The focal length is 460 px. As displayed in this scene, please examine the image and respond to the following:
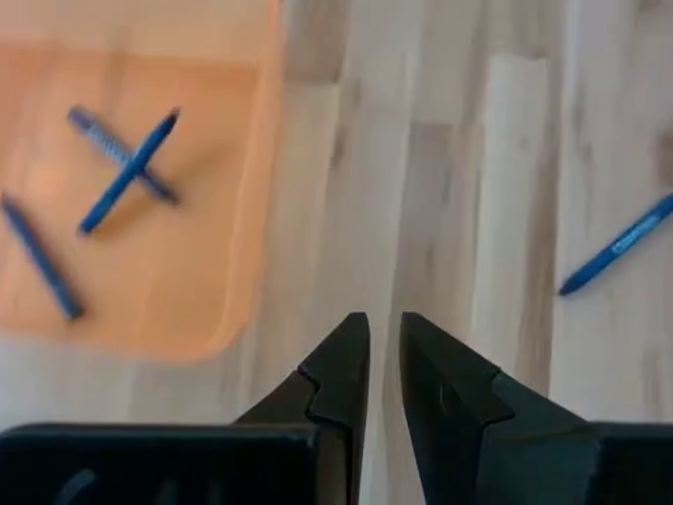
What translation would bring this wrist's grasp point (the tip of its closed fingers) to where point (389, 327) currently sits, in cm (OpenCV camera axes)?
(1.6, 2.1, 13.8)

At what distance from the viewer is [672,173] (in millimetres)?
254

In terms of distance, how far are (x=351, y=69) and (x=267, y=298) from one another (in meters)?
0.147

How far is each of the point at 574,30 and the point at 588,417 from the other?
0.228m

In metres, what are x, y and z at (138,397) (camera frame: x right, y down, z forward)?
(-0.108, 0.079, 0.248)

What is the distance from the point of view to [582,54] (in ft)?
0.890

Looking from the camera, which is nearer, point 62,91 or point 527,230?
point 527,230

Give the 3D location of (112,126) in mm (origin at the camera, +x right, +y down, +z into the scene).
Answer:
(-135, -76, 278)

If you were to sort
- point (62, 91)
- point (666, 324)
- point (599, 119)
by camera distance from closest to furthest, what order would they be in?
point (666, 324) → point (599, 119) → point (62, 91)

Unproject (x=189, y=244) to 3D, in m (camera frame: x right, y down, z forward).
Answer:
(-0.083, -0.004, 0.262)

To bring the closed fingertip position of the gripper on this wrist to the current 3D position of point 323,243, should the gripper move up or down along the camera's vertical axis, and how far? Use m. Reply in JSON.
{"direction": "up", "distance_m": 0.025}

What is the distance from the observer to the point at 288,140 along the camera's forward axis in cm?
27.1

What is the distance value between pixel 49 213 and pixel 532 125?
0.289 meters

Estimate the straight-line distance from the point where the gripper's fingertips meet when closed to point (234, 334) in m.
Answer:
0.160

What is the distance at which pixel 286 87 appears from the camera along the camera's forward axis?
0.277m

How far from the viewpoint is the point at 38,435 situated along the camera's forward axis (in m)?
0.035

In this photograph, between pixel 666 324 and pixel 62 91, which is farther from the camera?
pixel 62 91

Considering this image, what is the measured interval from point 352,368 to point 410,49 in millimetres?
252

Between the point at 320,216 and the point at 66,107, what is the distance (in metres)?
0.173

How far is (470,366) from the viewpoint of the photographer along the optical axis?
7.6 cm

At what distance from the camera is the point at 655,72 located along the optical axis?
0.874ft

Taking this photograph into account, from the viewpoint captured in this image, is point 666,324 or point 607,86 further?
point 607,86

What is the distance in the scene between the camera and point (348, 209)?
0.856 feet

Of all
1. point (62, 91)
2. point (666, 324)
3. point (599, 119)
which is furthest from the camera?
point (62, 91)

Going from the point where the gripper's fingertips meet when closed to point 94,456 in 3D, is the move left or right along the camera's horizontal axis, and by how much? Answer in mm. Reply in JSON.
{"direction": "left", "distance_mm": 32}

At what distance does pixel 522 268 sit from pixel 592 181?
0.067 m

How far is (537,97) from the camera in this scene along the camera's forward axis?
268 millimetres
